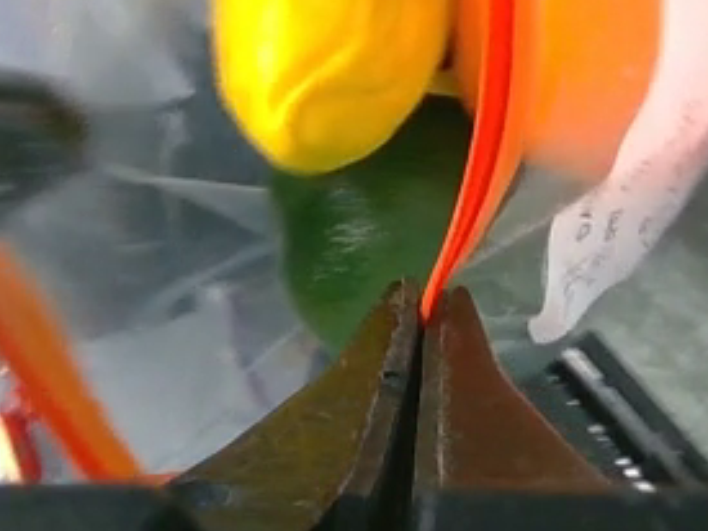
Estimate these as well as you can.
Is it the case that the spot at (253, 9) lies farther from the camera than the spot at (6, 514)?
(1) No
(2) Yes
2
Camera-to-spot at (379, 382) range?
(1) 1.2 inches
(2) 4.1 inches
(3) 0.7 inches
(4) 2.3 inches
2
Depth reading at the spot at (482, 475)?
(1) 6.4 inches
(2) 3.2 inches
2
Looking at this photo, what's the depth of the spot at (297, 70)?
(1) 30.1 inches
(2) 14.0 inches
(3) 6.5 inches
3
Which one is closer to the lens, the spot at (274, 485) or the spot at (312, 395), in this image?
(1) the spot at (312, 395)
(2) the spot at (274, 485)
2
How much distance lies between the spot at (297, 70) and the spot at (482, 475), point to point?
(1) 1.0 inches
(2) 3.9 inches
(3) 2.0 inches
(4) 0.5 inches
2
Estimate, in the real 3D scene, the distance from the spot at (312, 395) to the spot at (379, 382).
0.3 inches.
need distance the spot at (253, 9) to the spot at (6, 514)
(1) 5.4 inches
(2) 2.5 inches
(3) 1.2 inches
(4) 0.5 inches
1
